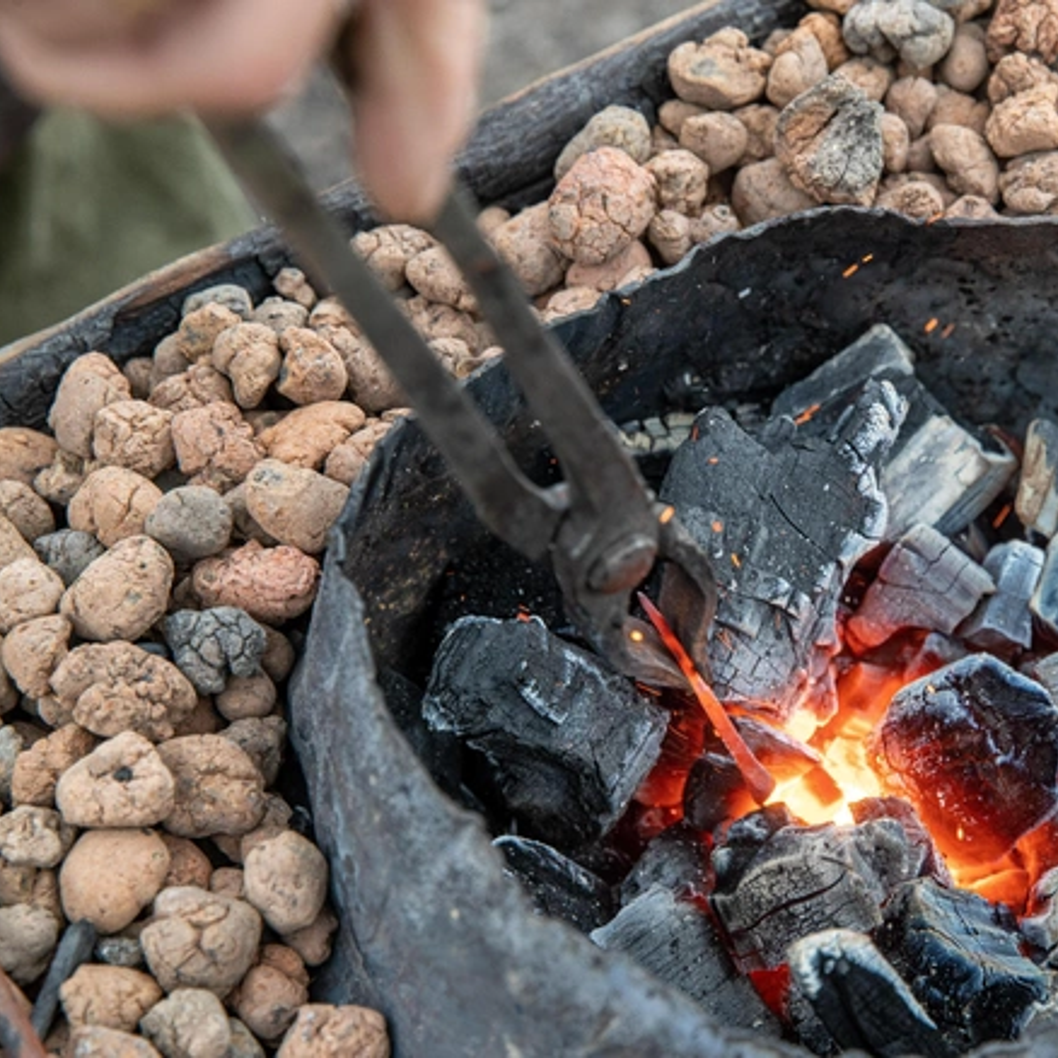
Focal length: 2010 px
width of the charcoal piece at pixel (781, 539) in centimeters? 5.2
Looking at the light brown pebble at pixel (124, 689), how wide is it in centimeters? 2.1
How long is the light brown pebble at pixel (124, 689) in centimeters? 3.3
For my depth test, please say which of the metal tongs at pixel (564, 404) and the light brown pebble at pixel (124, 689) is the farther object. light brown pebble
